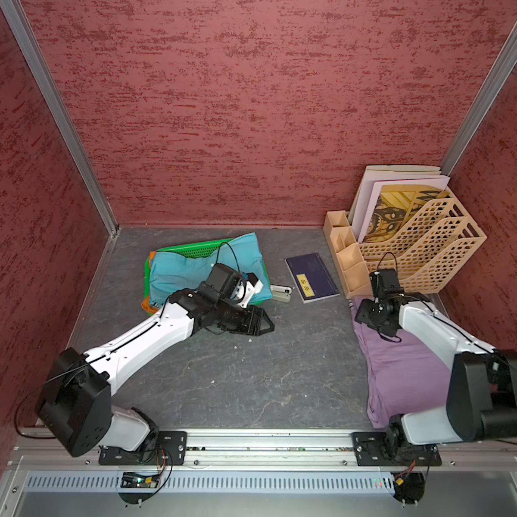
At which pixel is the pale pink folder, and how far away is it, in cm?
(376, 177), 99.4 cm
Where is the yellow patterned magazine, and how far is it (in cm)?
(395, 205), 99.5 cm
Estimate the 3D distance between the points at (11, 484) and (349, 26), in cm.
132.0
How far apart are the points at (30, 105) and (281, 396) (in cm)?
100.3
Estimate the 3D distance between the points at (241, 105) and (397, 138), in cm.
49.9
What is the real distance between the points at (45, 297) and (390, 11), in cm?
113.2
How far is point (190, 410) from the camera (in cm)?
81.7
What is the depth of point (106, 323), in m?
0.967
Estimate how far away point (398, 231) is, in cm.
104.1
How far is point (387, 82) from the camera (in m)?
0.843
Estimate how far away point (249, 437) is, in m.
0.782
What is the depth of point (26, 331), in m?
0.790
